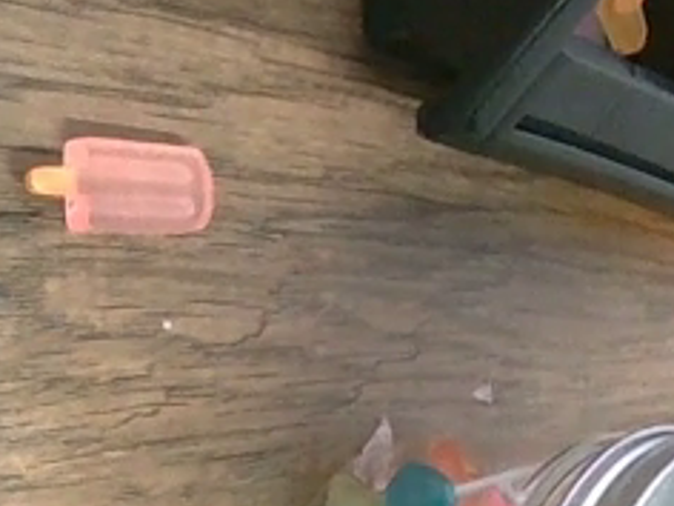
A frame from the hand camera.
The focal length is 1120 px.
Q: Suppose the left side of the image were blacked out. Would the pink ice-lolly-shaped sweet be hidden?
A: yes
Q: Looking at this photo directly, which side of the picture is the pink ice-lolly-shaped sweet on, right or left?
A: left
